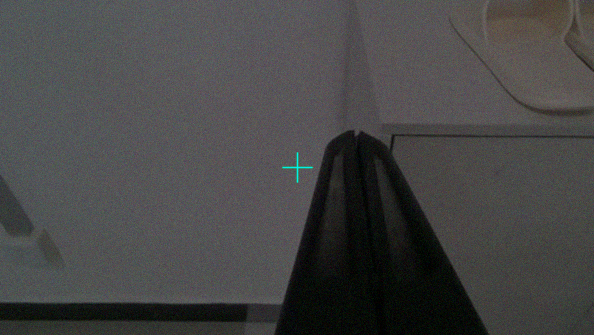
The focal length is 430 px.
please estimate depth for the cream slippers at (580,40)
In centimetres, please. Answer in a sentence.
From where the picture was taken, the cream slippers at (580,40) are about 31.5cm away.
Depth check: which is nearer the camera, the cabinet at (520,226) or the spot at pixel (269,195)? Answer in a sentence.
Checking the cabinet at (520,226) against the spot at pixel (269,195), the one with less depth is the cabinet at (520,226).
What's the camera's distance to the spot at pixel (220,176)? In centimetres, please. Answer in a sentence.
The photo places the spot at pixel (220,176) at a depth of 62.6cm.
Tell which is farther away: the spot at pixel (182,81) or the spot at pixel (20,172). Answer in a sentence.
Of the spot at pixel (182,81) and the spot at pixel (20,172), the more remote from the camera is the spot at pixel (20,172).
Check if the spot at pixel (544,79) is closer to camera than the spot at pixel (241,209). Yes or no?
yes
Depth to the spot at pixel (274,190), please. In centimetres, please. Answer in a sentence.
The spot at pixel (274,190) sits 64.0cm from the camera.
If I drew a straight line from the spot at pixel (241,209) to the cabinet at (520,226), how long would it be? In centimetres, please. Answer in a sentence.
The segment joining the spot at pixel (241,209) and the cabinet at (520,226) has a length of 43.1cm.
